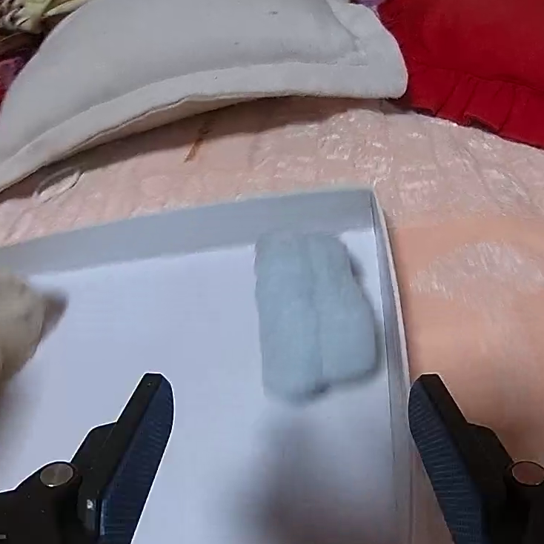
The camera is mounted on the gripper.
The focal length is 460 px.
Which side of the image is free of the white shallow box located at (161,334), left or right?
A) right
B) left
Answer:
A
Someone sharing the camera's viewpoint is told to glance toward the white shallow box located at (161,334). With 12 o'clock straight ahead, should they glance nearer 3 o'clock or 9 o'clock?
A) 9 o'clock
B) 3 o'clock
Answer:
A
